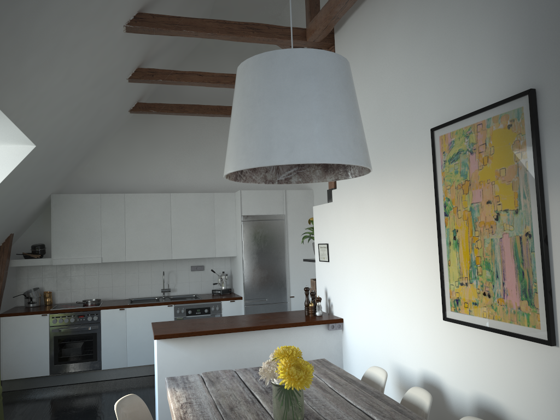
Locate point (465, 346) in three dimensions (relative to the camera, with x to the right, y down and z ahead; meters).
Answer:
(1.07, 0.79, 2.80)

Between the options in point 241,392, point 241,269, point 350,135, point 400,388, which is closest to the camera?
point 350,135

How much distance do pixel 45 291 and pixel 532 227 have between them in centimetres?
618

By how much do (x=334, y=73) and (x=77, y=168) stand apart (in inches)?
209

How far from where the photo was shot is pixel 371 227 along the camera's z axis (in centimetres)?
389

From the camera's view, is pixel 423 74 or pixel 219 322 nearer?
pixel 423 74

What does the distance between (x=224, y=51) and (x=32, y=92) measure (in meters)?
4.44

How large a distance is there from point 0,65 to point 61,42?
22.5 inches

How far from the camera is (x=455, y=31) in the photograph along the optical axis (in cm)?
282

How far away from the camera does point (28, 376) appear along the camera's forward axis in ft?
18.9

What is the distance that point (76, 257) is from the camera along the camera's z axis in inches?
246

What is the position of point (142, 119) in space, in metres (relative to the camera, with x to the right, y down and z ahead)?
(-2.01, -1.32, 7.07)

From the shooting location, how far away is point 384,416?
2326mm

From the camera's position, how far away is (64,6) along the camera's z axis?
9.67 feet

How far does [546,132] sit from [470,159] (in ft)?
1.63

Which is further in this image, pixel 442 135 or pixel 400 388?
pixel 400 388

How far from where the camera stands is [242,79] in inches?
85.1

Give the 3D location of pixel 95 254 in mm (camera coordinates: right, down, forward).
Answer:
(-2408, 574, 6326)

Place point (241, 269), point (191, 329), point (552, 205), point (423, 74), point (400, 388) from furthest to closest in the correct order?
point (241, 269)
point (191, 329)
point (400, 388)
point (423, 74)
point (552, 205)

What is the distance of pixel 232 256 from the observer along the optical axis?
721 centimetres

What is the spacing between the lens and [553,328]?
2187mm

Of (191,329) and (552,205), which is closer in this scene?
(552,205)

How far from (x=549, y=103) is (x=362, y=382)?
5.97 feet
